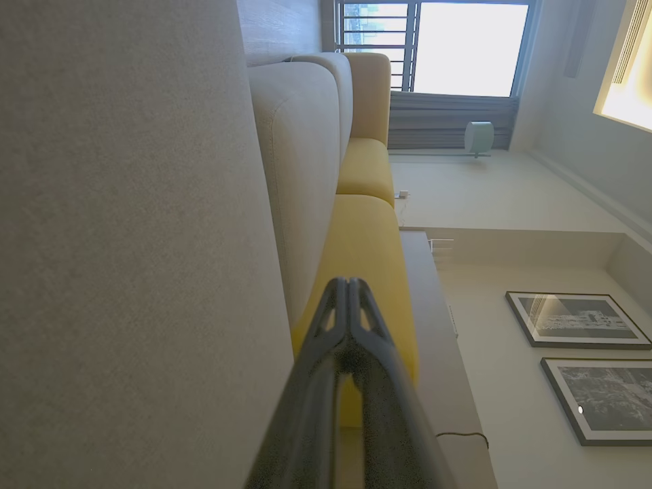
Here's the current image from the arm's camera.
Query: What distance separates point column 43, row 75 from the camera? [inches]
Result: 5.4
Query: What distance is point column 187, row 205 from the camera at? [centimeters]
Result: 24.0
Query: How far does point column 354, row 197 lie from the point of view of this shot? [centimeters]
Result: 178.8
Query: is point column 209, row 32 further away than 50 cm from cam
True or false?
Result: false
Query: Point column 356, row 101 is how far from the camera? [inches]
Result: 112.1
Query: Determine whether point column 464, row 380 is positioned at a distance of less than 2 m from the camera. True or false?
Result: true
